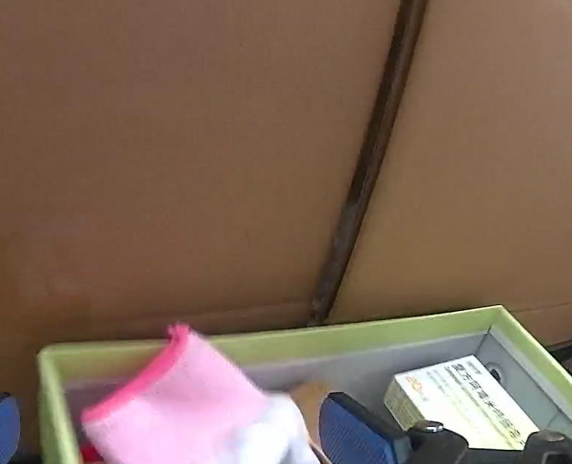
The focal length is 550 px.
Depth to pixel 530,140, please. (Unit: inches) approximately 14 in
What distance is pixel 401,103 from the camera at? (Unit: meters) approximately 0.29 m
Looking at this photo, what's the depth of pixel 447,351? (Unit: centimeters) approximately 32 cm
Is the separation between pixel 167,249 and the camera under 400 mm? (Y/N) Y
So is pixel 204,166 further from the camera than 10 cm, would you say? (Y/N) Y
